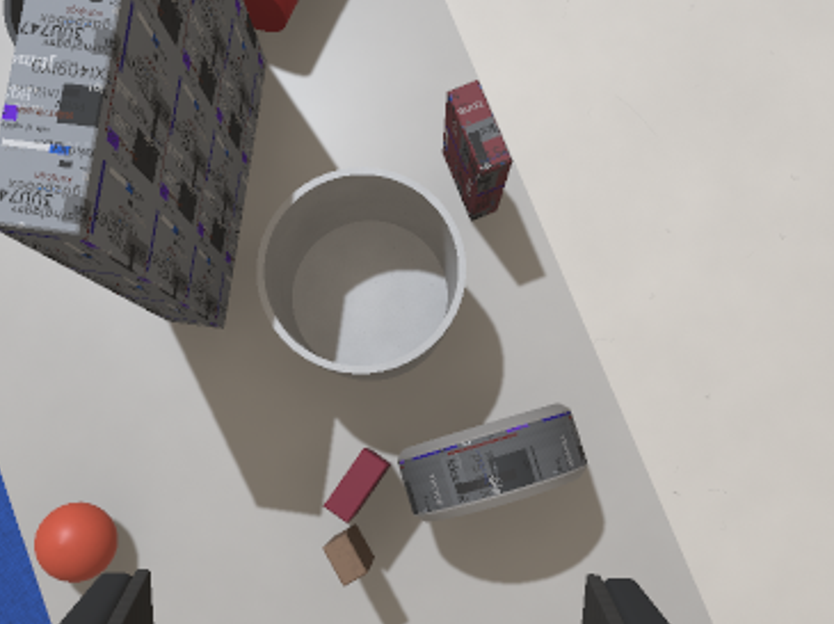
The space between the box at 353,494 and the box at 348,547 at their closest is 0.4 centimetres.
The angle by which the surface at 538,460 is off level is 23°.
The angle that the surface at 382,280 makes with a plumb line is 90°.
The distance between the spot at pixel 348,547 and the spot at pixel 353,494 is 2.4 centimetres.
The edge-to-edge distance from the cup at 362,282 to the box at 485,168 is 2.2 centimetres.
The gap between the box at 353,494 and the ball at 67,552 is 11.1 centimetres.
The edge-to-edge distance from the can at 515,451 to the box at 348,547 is 3.0 centimetres.
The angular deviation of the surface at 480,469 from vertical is 79°.
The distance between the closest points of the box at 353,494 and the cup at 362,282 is 3.3 centimetres.
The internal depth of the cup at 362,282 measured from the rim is 6.5 centimetres.
